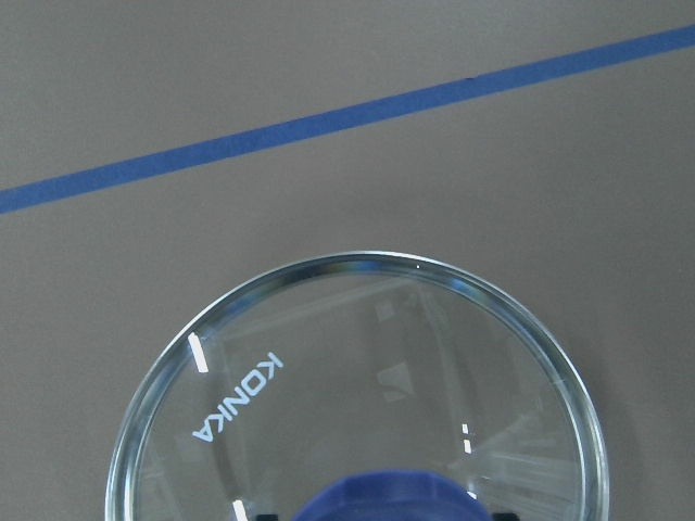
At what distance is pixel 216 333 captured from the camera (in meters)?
0.195

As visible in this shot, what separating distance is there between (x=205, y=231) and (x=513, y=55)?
0.163 m

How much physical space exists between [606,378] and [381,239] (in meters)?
0.118

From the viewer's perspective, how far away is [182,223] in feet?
0.728

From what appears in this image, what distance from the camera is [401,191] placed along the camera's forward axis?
0.228 meters

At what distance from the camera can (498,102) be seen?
23.3 cm

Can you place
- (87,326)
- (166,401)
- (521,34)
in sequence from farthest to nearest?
(521,34), (87,326), (166,401)

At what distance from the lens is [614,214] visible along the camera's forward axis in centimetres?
23.2

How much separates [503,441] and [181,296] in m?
0.148

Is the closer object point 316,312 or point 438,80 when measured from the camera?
point 316,312

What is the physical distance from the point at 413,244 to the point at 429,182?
0.029m

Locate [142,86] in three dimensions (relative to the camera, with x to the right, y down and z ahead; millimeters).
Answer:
(-92, -79, 226)

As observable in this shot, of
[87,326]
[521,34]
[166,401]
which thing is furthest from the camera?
[521,34]

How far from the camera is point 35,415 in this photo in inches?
8.37

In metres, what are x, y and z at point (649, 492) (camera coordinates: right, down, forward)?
(0.134, 0.102, 0.222)

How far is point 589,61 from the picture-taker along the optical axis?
0.779 ft

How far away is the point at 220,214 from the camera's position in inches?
8.78

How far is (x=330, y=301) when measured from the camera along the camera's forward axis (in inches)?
8.02

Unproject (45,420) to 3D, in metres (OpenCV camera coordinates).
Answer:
(-0.128, 0.067, 0.213)

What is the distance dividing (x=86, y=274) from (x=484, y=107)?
0.193 meters

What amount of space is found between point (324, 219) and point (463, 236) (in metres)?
0.063

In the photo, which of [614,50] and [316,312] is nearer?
[316,312]

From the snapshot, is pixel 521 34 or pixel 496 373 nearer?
pixel 496 373
